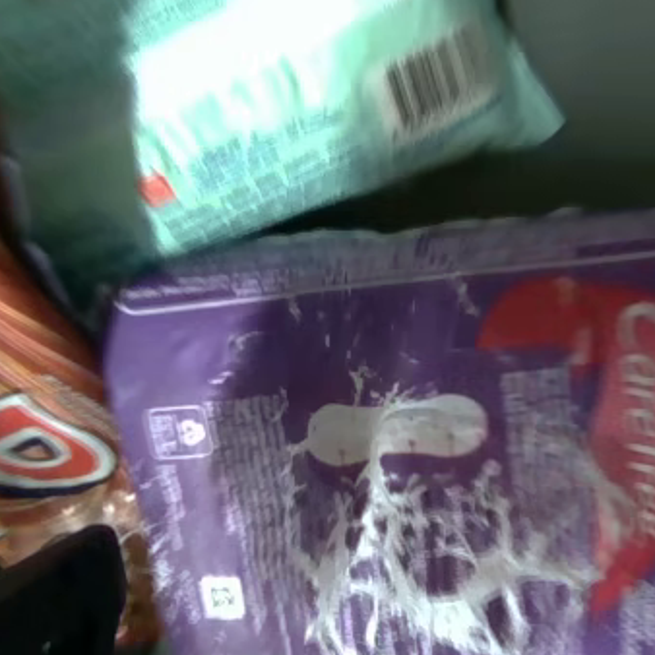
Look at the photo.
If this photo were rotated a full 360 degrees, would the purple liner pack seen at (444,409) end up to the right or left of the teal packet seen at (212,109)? right
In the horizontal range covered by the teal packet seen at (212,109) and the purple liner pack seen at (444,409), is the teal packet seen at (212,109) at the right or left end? left
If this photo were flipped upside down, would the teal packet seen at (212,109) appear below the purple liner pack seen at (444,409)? yes
